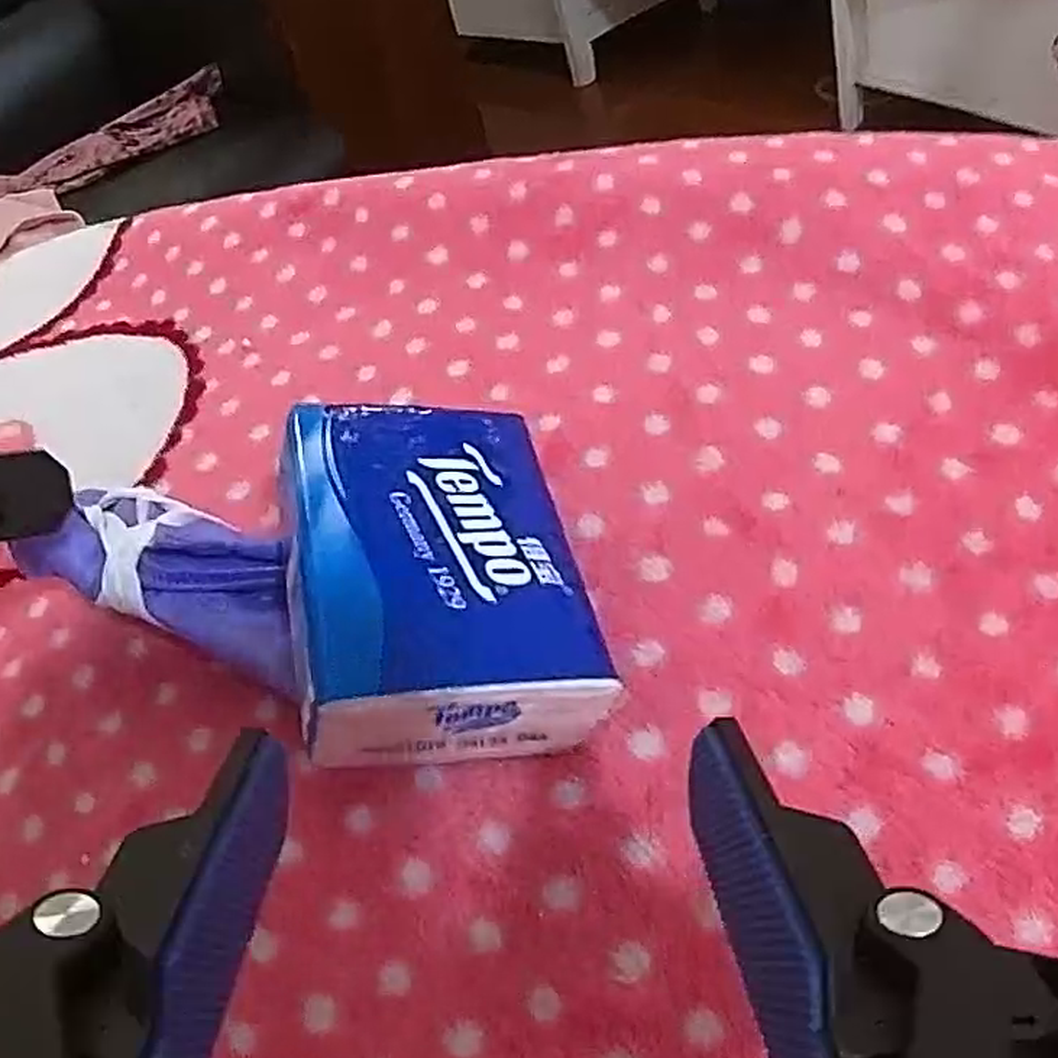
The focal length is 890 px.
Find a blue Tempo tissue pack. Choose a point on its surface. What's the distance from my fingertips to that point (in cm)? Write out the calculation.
Where the fingertips would meet: at (495, 758), depth ≈ 12.9 cm
Blue Tempo tissue pack: at (447, 631), depth ≈ 15.3 cm
Forward = object depth − fingertip depth = 15.3 − 12.9 = 2.4 cm
Right of the fingertips ≈ -0.8 cm
Down from the fingertips ≈ -1.6 cm
Distance = √(forward² + right² + down²) = √(2.4² + (-0.8)² + (-1.6)²) = 3.0 cm
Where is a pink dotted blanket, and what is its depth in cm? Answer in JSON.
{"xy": [977, 468], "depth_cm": 18.4}
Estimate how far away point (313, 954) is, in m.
0.153
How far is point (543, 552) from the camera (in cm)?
17.1
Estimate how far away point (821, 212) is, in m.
0.237
